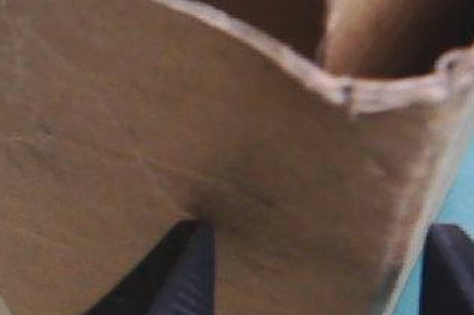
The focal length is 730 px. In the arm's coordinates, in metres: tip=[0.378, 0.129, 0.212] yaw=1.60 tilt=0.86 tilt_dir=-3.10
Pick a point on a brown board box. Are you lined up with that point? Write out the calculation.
Brown board box: pixel (39, 90)
Spot straight below the gripper: (317, 274)
Offset right in the picture ≈ -0.044 m
Offset up in the picture ≈ 0.023 m
Picture right, in the arm's axes = (cos(yaw), sin(yaw)) = (cos(1.60), sin(1.60)) = (-0.029, 1.000)
Picture up, in the arm's axes = (-sin(yaw), cos(yaw)) = (-1.000, -0.029)
Move = offset right × picture right + offset up × picture up = -0.044 × (-0.029, 1.000) + 0.023 × (-1.000, -0.029) = (-0.022, -0.045) m
New position = tip + move = (0.378, 0.129) + (-0.022, -0.045) = (0.356, 0.084) m
Distance to move = √((-0.022)² + (-0.045)²) = 0.050 m
Lined up (within 0.02 m)? 0.050 ≥ 0.02, so no
